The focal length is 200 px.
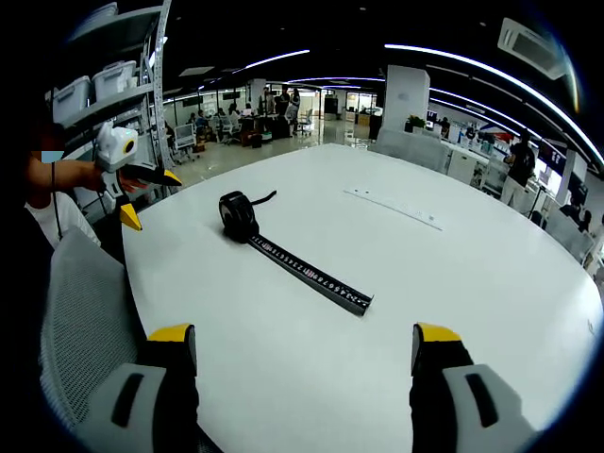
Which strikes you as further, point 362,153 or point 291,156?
point 362,153

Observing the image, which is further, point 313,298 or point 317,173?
point 317,173

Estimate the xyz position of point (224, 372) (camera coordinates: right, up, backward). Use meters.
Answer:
(-0.096, -0.164, -0.179)

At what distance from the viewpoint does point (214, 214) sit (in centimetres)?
45.8

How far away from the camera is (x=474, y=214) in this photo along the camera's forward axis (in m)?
0.491

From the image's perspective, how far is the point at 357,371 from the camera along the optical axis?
7.31 inches

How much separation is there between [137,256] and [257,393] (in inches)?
15.15

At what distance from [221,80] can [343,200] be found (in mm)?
6780

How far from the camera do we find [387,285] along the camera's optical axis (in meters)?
0.291

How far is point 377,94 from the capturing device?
4495 mm

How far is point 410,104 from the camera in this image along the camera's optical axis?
3774 mm

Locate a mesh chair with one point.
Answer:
(86, 312)

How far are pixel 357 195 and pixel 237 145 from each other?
479.2 cm

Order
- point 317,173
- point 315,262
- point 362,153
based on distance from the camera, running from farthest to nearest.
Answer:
1. point 362,153
2. point 317,173
3. point 315,262

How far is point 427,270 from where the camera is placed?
0.311 m

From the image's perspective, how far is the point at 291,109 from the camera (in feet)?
16.205

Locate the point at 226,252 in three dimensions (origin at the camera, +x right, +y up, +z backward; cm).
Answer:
(-14.8, -3.6, -35.1)

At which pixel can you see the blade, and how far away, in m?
(311, 274), 0.300 m

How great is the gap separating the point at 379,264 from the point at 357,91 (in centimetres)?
647.4
